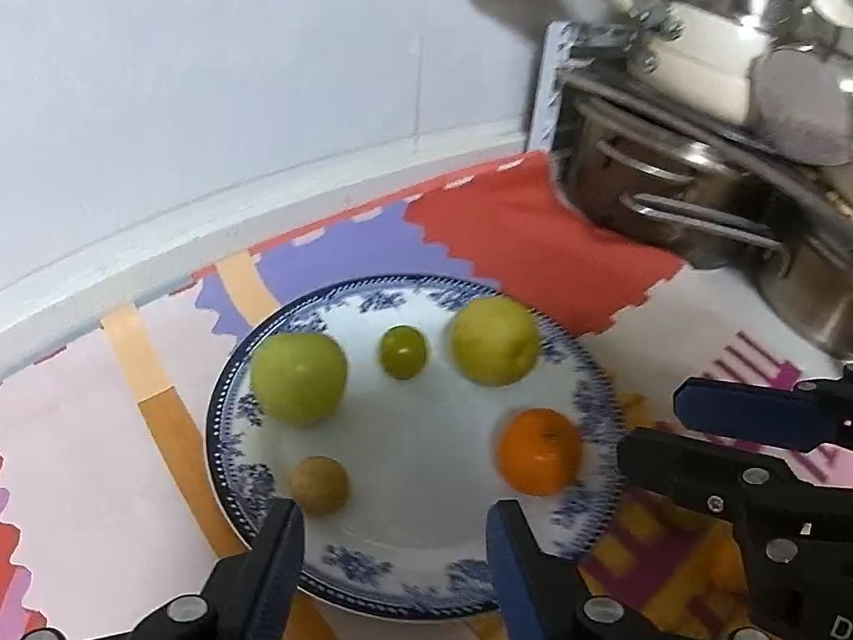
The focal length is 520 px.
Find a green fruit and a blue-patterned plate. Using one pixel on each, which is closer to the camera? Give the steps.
Green fruit: at (300, 371), depth: about 24.3 cm
Blue-patterned plate: at (403, 553), depth: about 22.0 cm
Depths: 22.0 < 24.3
Closer to the camera: blue-patterned plate
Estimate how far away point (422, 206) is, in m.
0.404
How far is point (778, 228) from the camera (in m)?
0.336
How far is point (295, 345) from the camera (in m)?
0.246
